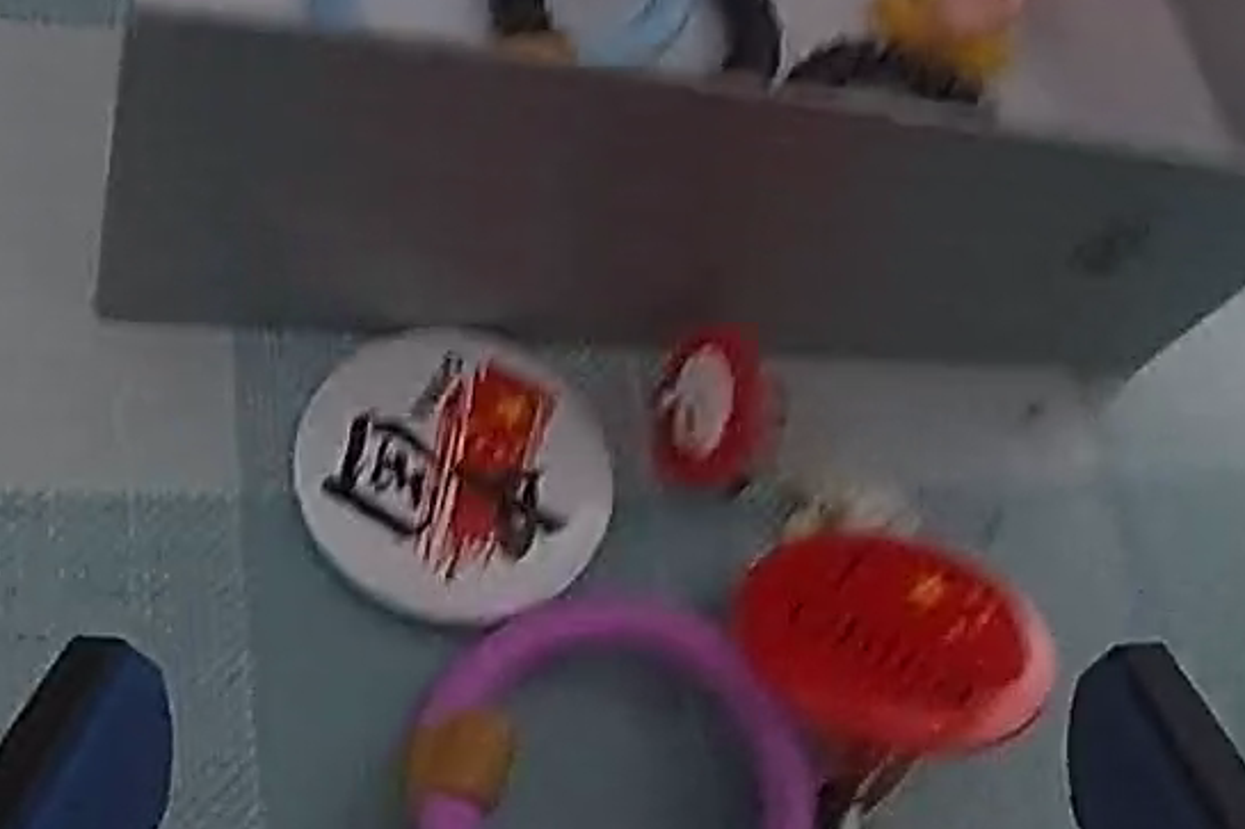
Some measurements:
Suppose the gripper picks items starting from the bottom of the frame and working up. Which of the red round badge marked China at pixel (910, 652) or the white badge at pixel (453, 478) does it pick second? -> the white badge
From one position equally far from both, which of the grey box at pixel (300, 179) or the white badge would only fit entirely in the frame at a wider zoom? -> the grey box
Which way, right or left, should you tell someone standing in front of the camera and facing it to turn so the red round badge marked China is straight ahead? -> left
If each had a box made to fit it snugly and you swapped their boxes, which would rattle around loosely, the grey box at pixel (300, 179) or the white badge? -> the white badge
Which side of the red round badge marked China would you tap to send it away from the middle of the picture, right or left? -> left
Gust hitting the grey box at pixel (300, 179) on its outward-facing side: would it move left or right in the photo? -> right
